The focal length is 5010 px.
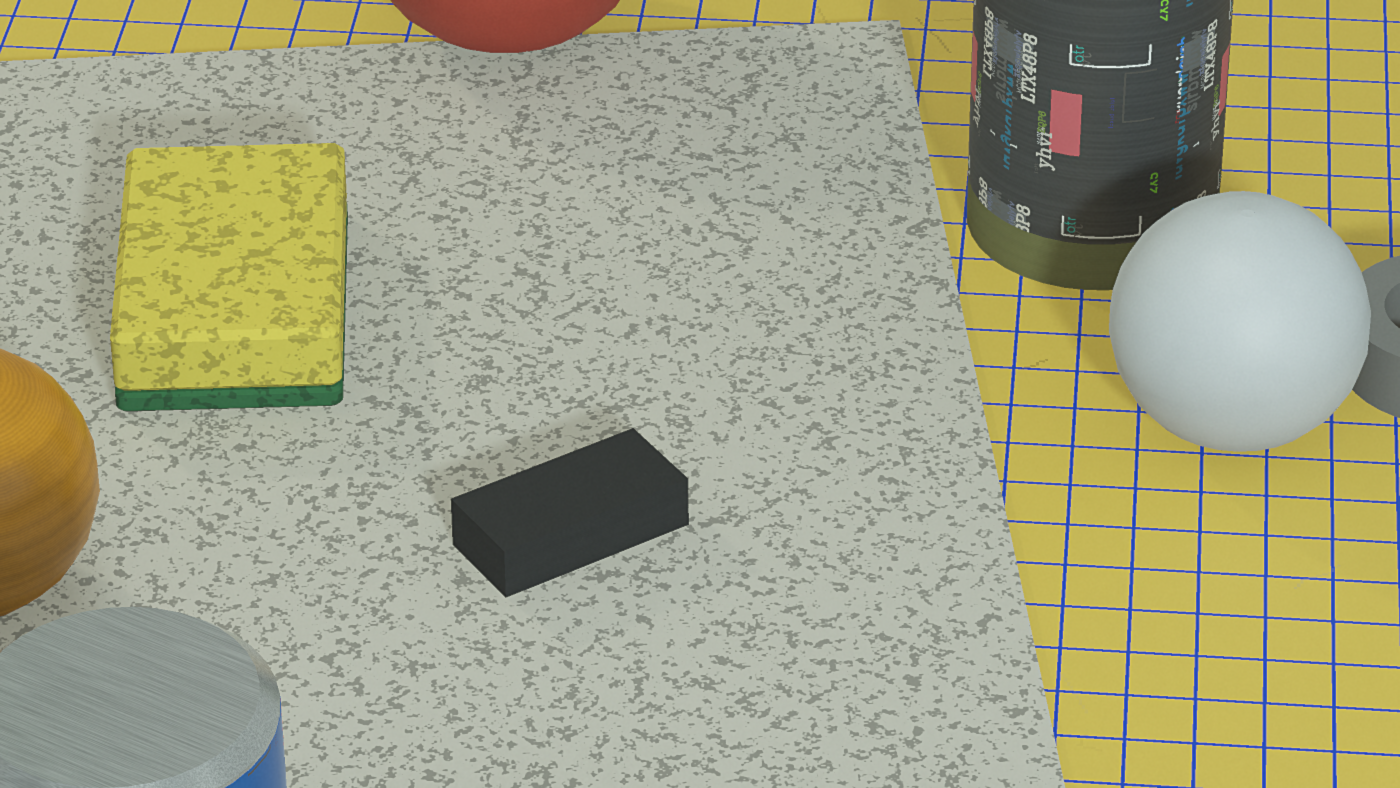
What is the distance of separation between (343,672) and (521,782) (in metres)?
0.061

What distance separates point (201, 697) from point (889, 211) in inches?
16.07

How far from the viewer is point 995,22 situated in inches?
52.06

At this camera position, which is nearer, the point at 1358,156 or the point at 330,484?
the point at 330,484

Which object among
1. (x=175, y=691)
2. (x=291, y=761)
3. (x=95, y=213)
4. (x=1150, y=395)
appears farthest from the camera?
(x=95, y=213)

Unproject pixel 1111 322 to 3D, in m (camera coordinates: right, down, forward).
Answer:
(0.105, -0.018, 1.280)

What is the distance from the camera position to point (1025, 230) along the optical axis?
1349 millimetres

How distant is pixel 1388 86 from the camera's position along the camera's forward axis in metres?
1.435

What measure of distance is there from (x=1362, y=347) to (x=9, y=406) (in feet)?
1.118

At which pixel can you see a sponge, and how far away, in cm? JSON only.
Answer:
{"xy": [231, 278], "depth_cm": 131.2}

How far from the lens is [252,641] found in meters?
1.228

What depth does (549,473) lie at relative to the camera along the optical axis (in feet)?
4.129

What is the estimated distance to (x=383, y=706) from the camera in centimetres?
120.7

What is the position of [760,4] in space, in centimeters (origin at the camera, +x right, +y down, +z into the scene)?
(1.8, -11.5, 147.2)

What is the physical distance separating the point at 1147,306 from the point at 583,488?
149 mm

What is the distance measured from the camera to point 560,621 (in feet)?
4.048

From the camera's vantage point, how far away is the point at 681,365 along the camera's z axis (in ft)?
4.334

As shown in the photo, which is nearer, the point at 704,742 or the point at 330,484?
the point at 704,742

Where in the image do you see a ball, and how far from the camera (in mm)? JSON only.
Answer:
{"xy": [1240, 321], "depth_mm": 1249}
